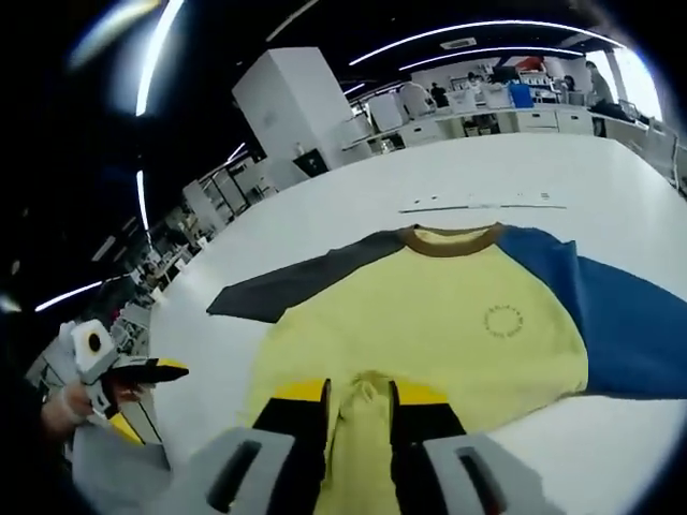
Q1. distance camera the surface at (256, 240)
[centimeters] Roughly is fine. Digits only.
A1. 67

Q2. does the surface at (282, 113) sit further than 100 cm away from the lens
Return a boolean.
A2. true

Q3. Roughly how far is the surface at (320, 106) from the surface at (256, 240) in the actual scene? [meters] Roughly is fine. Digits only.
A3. 2.75

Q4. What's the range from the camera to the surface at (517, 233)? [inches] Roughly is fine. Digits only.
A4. 8

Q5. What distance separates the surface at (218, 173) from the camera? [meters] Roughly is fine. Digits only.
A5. 4.61

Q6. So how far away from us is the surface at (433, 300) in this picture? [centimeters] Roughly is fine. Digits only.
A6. 21

